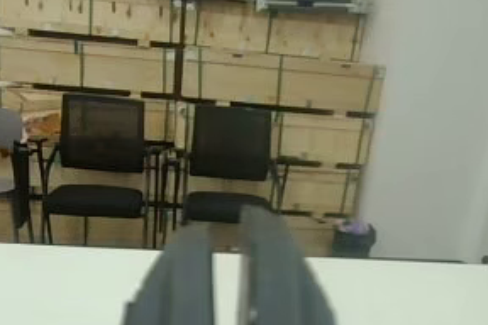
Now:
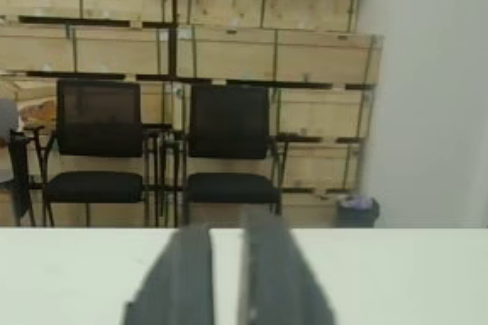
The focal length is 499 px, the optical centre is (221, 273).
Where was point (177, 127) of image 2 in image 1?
[179, 146]
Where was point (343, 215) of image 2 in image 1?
[339, 239]
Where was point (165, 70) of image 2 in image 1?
[170, 89]
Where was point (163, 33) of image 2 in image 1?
[170, 53]
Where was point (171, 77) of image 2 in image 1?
[176, 96]
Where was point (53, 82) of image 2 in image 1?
[59, 95]
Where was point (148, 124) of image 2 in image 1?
[151, 141]
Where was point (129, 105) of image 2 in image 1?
[133, 122]
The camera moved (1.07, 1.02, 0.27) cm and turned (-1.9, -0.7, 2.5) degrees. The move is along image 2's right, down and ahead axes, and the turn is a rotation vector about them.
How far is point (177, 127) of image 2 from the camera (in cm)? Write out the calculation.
Match in image 1: (179, 146)
Lens distortion: small
With the camera's turn undone = (179, 146) rotated by (1.9, 0.7, -2.5) degrees = (179, 130)
Disparity in y = 130 - 127 = 3 px, too small to triangulate
Depth ≈ 269.6 cm
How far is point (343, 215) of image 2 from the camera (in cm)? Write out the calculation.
Match in image 1: (339, 239)
Lens distortion: small
With the camera's turn undone = (339, 239) rotated by (1.9, 0.7, -2.5) degrees = (344, 217)
Disparity in y = 217 - 215 = 2 px, too small to triangulate
Depth ≈ 264.3 cm
